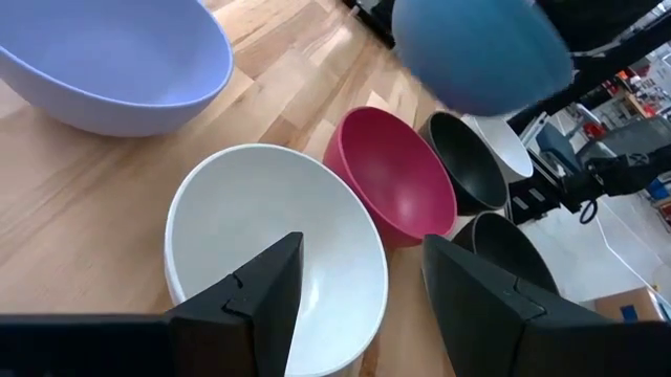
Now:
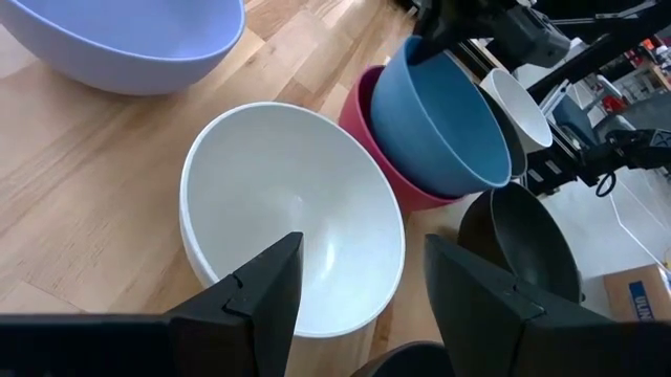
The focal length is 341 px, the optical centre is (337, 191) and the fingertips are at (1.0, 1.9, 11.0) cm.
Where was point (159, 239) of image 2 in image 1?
[143, 278]
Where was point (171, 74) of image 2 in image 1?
[159, 118]
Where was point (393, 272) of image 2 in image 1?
[376, 309]
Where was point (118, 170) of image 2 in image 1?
[106, 209]
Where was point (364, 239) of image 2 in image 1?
[348, 275]
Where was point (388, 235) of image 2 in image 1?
[371, 271]
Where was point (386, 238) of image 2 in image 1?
[369, 274]
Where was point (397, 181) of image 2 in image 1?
[380, 218]
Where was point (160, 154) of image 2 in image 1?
[148, 192]
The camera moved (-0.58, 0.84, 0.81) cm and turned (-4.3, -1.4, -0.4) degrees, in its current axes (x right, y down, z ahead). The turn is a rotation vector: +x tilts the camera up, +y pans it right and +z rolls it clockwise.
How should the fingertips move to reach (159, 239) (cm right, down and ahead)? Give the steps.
In image 1: (143, 278)
Lens distortion: small, but the point shifts too little to triangulate reliably
Depth by eye ≈ 21.9 cm
Right of the camera = (x − centre x) × depth ÷ focal length = (159 − 337) × 21.9 ÷ 341 = -11.4 cm
Down from the camera = (y − centre y) × depth ÷ focal length = (239 − 191) × 21.9 ÷ 341 = 3.1 cm
Offset = (right, down, depth) − fingertips = (-11.4, 3.1, 21.9) − (1.0, 1.9, 11.0) = (-12.4, 1.2, 10.9) cm
Between the fingers? no
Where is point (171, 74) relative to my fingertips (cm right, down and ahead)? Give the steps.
In image 1: (159, 118)
Lens distortion: small
Corrected for the turn = (159, 118) rotated by (4.3, 1.4, 0.4) degrees = (167, 91)
Disparity in y = 91 − 74 = 17 px
Pixels from centre = 91 − 191 = -100 px
Depth = (focal length × move down − pixels from centre × move ahead) ÷ disparity = (341 × 0.84 − (-100) × 0.81) ÷ 17 = (286.44 − (-81)) ÷ 17 = 367.44 ÷ 17 = 21.6 cm
Right of the camera ≈ -10.7 cm
Down from the camera ≈ -7.5 cm
Offset = (right, down, depth) − fingertips = (-10.7, -7.5, 21.6) − (1.0, 1.9, 11.0) = (-11.7, -9.4, 10.6) cm
Between the fingers? no
